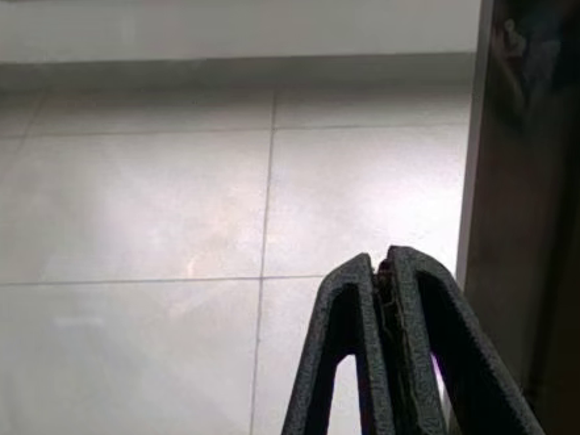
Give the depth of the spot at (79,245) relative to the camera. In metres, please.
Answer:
Its depth is about 1.70 m.
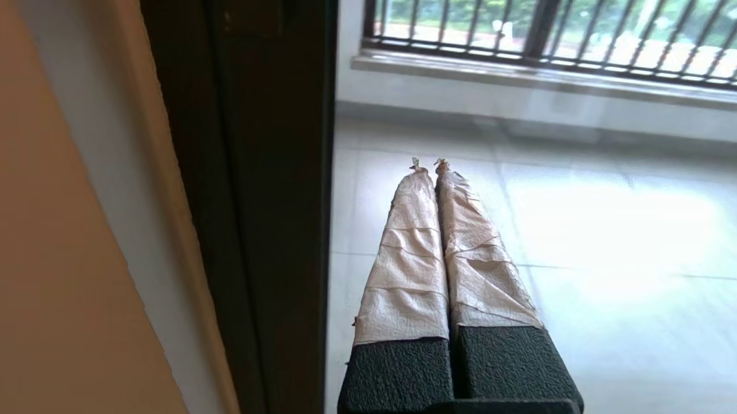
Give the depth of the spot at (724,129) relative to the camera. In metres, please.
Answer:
Its depth is about 2.15 m.
